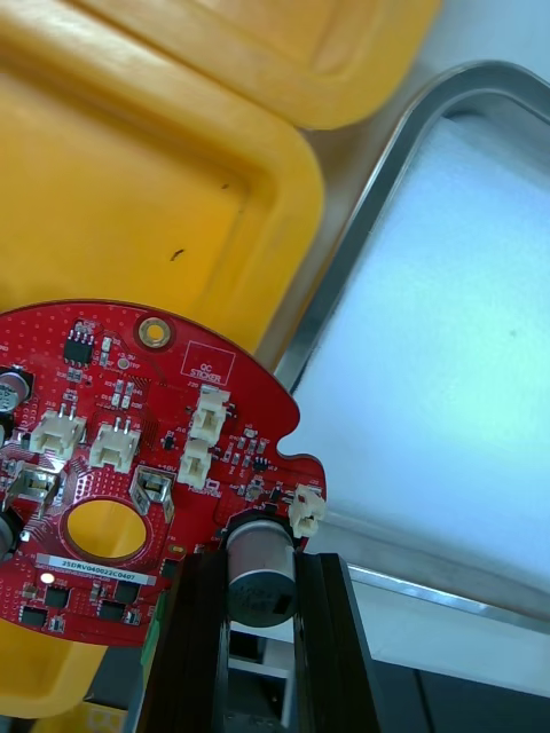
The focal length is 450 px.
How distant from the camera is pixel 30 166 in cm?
19.1

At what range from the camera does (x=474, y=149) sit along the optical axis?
20.6 centimetres

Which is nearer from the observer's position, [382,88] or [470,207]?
[382,88]

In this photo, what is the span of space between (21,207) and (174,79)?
0.351ft

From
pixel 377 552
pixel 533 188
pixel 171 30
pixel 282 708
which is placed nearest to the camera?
pixel 171 30

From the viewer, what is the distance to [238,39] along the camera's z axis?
0.417 feet

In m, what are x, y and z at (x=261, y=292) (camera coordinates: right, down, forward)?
(-0.001, -0.022, 0.156)

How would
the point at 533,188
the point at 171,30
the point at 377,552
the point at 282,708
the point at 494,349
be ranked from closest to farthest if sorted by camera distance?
the point at 171,30 → the point at 533,188 → the point at 494,349 → the point at 377,552 → the point at 282,708

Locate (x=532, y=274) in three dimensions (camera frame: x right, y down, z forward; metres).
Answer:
(0.140, -0.042, 0.232)

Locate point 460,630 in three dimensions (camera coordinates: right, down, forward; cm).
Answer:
(15.2, 21.3, 34.5)

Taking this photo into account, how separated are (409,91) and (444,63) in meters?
0.018

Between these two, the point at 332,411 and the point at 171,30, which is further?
the point at 332,411

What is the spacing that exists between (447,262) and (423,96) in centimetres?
8.2

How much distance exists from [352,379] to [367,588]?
0.549 ft

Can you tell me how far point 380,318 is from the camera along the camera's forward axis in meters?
0.234

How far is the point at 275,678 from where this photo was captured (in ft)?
1.983

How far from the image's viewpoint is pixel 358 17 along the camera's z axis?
142mm

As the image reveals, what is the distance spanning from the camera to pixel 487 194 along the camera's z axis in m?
0.215

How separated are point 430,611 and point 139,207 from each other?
13.35 inches

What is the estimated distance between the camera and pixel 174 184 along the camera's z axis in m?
0.200

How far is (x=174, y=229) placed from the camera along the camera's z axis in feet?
0.680

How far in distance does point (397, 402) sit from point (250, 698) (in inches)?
20.16

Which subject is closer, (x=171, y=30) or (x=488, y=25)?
(x=171, y=30)
